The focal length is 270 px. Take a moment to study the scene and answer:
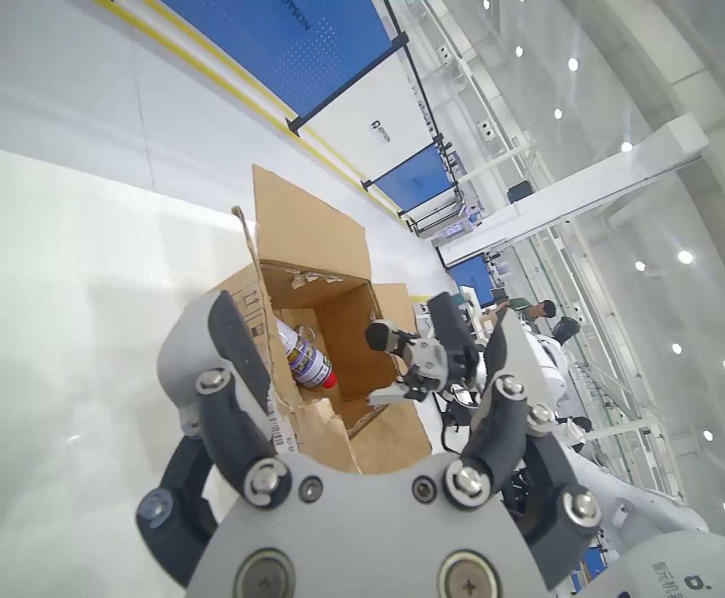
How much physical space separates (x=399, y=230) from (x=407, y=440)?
4.426m

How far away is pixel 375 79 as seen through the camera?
2.211 metres

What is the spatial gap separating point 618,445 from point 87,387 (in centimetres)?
834.3

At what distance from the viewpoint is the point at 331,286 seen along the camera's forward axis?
1.693 ft

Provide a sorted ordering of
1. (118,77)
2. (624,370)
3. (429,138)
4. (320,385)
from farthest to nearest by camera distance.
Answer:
(624,370) → (429,138) → (118,77) → (320,385)

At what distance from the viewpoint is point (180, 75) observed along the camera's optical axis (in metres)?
1.426

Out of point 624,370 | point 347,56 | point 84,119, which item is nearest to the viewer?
point 84,119

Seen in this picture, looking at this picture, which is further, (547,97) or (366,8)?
(547,97)

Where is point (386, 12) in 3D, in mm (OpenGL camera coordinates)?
(136, 2281, -2009)

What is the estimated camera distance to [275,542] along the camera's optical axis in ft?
0.160

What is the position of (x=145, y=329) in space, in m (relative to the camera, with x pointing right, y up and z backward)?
(-0.280, -0.038, -0.328)

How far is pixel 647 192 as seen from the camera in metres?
4.348

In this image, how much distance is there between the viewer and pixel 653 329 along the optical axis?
492.9 cm

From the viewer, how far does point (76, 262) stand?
0.289m

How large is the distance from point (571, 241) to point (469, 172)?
2.622m

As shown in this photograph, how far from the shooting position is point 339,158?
3.058 m

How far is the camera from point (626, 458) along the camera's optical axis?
5.370 m

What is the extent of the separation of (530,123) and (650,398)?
6053 millimetres

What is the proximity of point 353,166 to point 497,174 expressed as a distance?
3658 millimetres

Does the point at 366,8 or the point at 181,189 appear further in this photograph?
the point at 366,8

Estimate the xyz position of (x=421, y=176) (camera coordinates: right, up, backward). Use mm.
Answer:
(753, 1768, -3866)

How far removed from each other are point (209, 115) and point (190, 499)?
6.700 ft

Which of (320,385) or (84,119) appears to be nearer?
(320,385)
